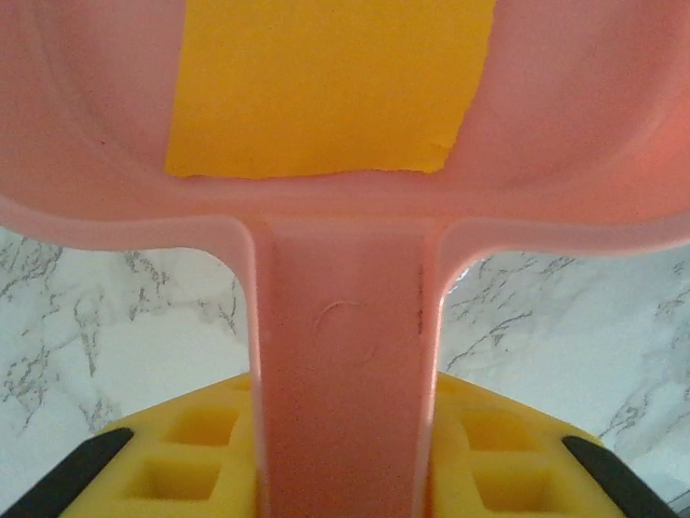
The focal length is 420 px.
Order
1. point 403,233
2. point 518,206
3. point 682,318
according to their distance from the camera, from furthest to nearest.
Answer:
point 682,318, point 518,206, point 403,233

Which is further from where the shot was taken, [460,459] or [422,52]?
[422,52]

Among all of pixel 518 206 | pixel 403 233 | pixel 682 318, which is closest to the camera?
pixel 403 233

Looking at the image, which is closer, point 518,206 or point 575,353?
point 518,206

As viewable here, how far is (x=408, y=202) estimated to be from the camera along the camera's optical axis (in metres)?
0.085

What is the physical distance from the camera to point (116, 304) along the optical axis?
0.417 feet

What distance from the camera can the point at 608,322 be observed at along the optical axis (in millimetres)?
124

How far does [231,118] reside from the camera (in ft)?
0.291

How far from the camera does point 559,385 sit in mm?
134

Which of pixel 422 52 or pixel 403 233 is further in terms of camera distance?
pixel 422 52

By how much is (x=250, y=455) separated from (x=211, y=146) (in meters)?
0.062

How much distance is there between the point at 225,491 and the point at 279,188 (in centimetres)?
5.7

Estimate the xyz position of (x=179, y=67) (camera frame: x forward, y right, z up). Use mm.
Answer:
(88, -34, 40)

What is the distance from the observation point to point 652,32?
0.080m

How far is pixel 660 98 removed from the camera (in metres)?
0.081

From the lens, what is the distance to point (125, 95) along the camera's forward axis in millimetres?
89

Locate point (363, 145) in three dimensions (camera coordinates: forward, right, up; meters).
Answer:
(0.089, 0.004, 0.024)

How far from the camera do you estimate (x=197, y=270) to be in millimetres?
121

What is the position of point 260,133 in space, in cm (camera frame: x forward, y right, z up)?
(8.9, -1.8, 2.6)

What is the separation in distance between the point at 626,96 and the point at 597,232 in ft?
0.157

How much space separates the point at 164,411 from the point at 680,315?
5.48 inches

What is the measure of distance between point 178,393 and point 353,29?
4.78 inches
